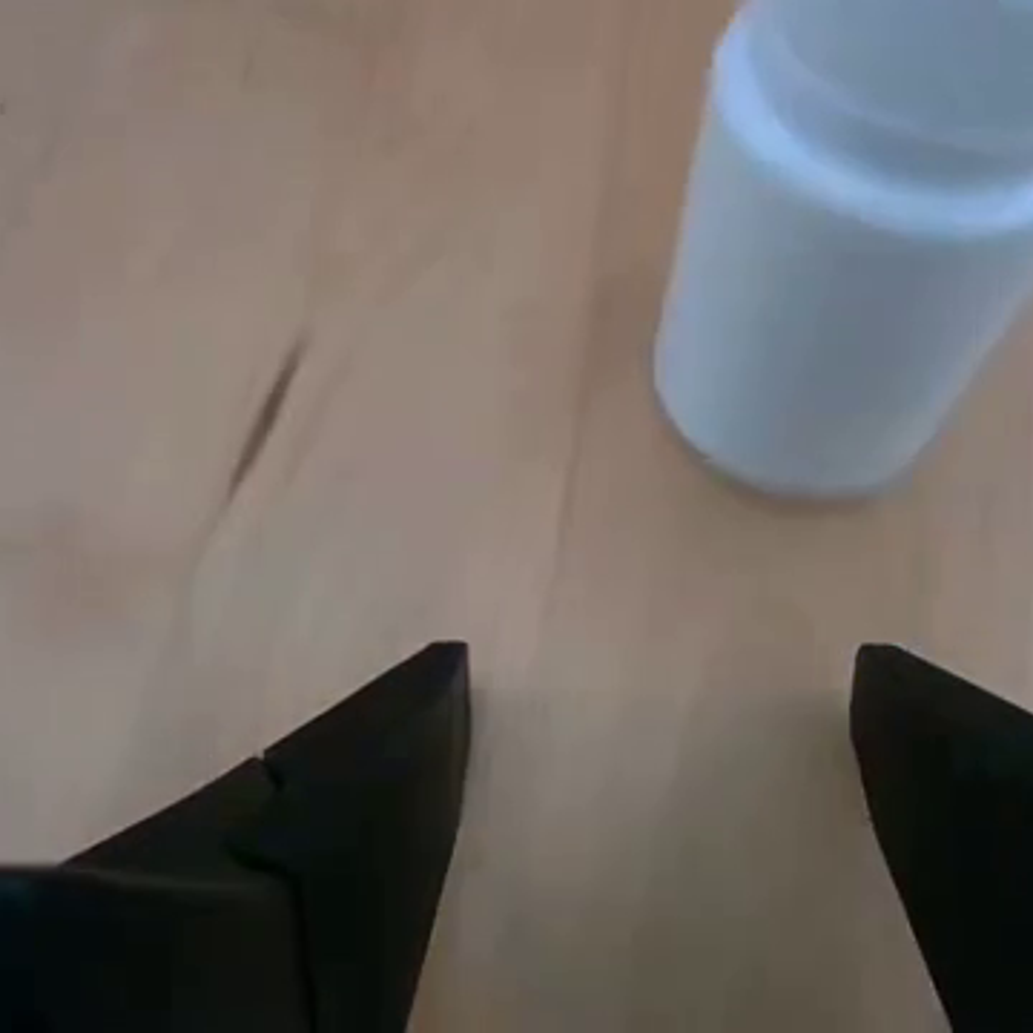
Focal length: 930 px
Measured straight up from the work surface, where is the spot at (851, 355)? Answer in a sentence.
It's 36 millimeters up.
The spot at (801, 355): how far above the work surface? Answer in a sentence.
Its height is 34 millimeters.
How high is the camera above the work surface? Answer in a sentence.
It's 114 millimeters up.
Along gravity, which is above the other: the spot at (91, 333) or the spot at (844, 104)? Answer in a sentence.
The spot at (844, 104) is higher.
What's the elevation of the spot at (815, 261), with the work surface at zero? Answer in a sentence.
Its height is 48 millimeters.
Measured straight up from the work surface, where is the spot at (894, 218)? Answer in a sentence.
Its height is 55 millimeters.
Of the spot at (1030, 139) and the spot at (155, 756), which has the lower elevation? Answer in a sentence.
The spot at (155, 756) is lower.
